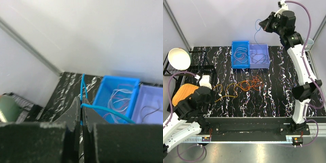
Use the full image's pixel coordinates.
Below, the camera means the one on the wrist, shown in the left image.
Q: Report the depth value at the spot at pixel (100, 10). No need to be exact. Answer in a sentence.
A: The spot at pixel (100, 10) lies at roughly 35 cm from the camera.
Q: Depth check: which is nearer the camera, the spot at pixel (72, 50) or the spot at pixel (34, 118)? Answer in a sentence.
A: Of the spot at pixel (72, 50) and the spot at pixel (34, 118), the one in front from the camera's view is the spot at pixel (72, 50).
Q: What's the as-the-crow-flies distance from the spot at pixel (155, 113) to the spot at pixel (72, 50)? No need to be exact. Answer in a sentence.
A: The vector from the spot at pixel (155, 113) to the spot at pixel (72, 50) has a length of 43 cm.
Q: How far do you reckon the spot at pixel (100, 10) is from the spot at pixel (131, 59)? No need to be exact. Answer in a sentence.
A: The actual distance between the spot at pixel (100, 10) and the spot at pixel (131, 59) is close to 22 cm.
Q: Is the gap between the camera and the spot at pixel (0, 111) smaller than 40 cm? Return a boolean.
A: false
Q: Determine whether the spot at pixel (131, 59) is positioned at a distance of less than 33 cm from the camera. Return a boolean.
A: false
